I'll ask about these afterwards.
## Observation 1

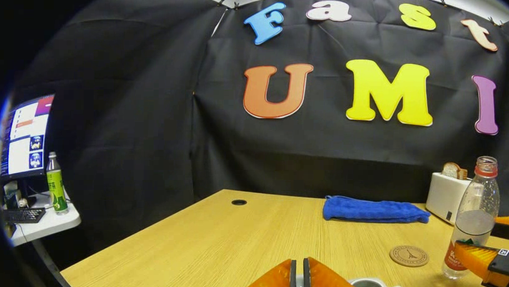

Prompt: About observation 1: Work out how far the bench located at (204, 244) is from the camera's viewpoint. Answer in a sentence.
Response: Relative to the camera, the bench located at (204, 244) sits at a depth of 352 mm.

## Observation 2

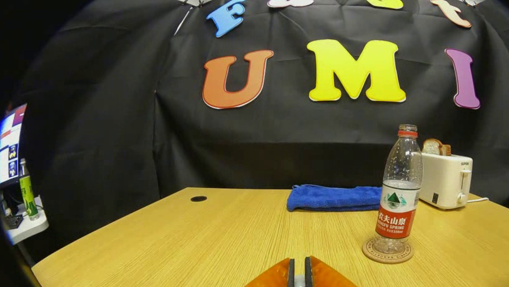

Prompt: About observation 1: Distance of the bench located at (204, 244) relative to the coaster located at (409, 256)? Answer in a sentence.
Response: The 3D distance between the coaster located at (409, 256) and the bench located at (204, 244) comes to 424 mm.

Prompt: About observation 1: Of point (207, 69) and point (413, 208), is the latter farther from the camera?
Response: No.

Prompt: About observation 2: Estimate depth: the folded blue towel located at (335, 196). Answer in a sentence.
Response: The photo places the folded blue towel located at (335, 196) at a depth of 470 mm.

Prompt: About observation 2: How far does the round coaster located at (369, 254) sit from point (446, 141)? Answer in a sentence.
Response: Measured in 3D, the distance from point (446, 141) to the round coaster located at (369, 254) is 588 mm.

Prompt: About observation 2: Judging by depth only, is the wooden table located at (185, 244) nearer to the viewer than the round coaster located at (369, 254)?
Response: No.

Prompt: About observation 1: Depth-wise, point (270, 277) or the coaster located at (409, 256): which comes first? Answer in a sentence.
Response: Depth-wise, of point (270, 277) and the coaster located at (409, 256), the nearer is point (270, 277).

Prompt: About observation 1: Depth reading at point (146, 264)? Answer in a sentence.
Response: Point (146, 264) sits 252 mm from the camera.

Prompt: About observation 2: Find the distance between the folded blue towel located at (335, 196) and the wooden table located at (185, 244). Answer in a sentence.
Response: The distance separating the folded blue towel located at (335, 196) and the wooden table located at (185, 244) is roughly 384 mm.

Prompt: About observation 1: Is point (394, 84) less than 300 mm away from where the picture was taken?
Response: No.

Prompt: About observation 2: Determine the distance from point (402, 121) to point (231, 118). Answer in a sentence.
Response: Measured point to point, point (402, 121) and point (231, 118) are 610 mm apart.

